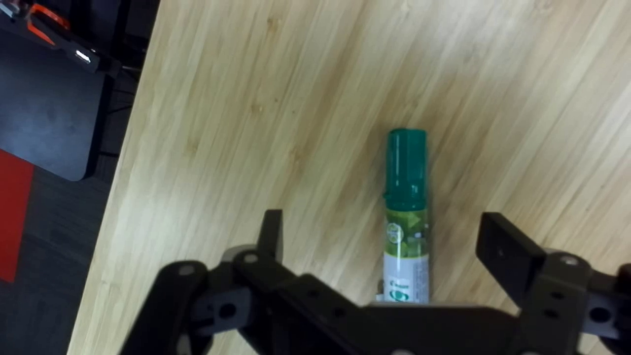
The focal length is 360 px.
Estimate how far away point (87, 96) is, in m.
0.378
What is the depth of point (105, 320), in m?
0.229
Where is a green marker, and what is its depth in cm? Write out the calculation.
Pixel: (407, 221)
Edge pixels: (386, 215), (429, 216)
Size in the image = √((429 - 386)² + (216 - 215)²) = 43 px
True size ≈ 1.8 cm
Distance = focal length · true size / size in the image = 360 · 1.8 / 43 = 15.1 cm
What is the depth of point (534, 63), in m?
0.152
